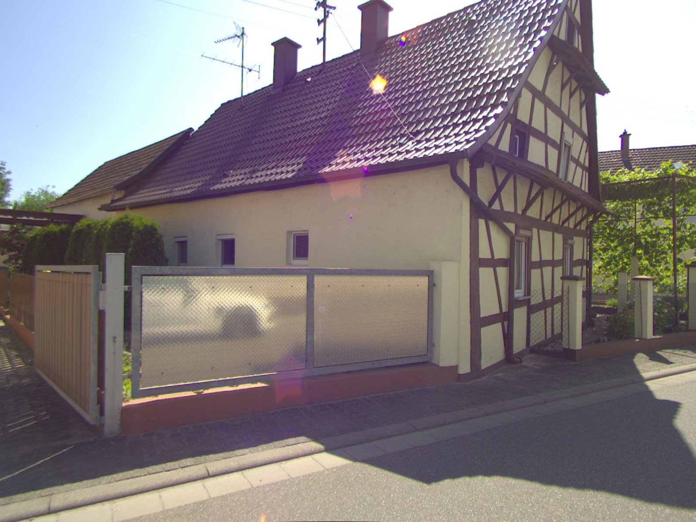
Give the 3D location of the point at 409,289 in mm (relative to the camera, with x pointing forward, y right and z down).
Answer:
(5697, 811, 363)

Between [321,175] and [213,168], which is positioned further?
[213,168]

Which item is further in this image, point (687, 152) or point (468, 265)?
point (687, 152)

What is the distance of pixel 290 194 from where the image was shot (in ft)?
25.6

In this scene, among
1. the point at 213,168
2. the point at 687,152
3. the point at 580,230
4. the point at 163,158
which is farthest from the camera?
the point at 687,152

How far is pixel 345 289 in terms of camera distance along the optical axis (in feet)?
16.5

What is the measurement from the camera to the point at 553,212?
8.96 meters

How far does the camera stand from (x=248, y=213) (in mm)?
8534

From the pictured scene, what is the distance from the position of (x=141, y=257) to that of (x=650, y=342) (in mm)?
9994

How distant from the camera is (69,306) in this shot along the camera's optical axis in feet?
13.2

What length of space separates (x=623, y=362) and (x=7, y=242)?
1677 centimetres

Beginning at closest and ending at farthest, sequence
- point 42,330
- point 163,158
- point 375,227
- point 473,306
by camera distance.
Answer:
point 42,330 < point 473,306 < point 375,227 < point 163,158

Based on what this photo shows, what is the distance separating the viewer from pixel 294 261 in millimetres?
7897

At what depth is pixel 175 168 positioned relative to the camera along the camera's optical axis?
1223cm

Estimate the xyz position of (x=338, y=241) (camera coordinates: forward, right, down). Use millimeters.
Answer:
(7074, -159, -316)

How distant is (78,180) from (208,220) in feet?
41.8

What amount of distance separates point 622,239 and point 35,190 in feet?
159

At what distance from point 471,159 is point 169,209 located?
7.84 metres

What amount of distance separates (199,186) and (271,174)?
7.75 feet

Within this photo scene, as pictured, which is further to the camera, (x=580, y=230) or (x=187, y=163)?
(x=187, y=163)

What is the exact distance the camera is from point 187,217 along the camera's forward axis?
1005 centimetres

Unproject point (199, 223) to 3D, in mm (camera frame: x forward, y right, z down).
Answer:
(9728, -3410, -835)

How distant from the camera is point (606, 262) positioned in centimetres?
1540
